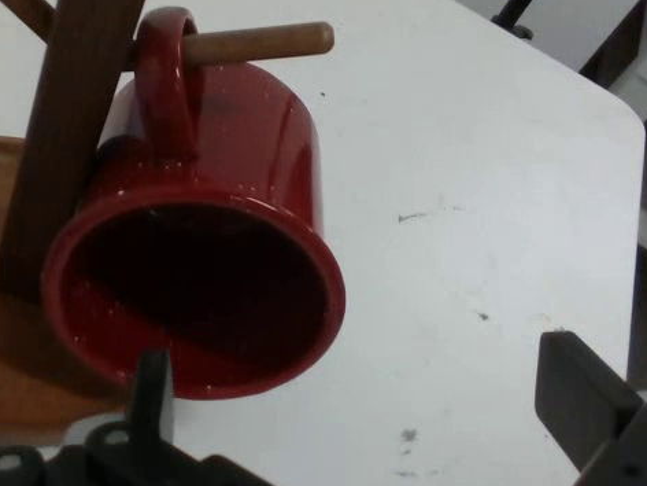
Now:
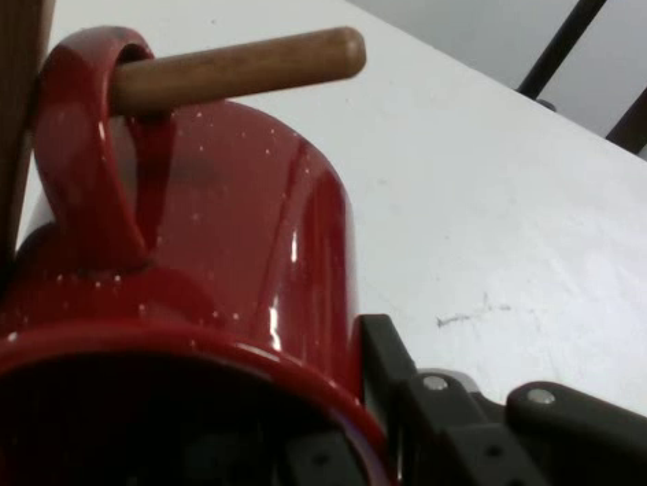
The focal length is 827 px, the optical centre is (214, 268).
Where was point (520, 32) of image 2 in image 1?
out of view
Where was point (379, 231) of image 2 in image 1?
[357, 142]
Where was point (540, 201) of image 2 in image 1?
[500, 120]
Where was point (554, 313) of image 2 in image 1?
[497, 214]
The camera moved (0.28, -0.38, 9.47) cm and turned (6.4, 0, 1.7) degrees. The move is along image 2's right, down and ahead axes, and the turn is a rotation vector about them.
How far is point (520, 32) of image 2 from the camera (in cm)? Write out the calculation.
Match in image 1: out of view, so can't triangulate
Estimated depth ≈ 95.8 cm
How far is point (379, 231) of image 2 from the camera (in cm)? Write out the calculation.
Match in image 1: (357, 142)
Lens distortion: small
With the camera's turn undone = (357, 142) rotated by (-6.4, 0, -1.7) degrees = (353, 231)
Shift in x = 353 − 379 = -26 px
Pixels from centre = 353 − 214 = 139 px
Depth = (focal length × move right − pixels from centre × move ahead) ÷ shift = (827 × 0.28 − 139 × 9.47) ÷ (-26) = (231.56 − 1316.33) ÷ (-26) = -1084.77 ÷ (-26) = 41.7 cm
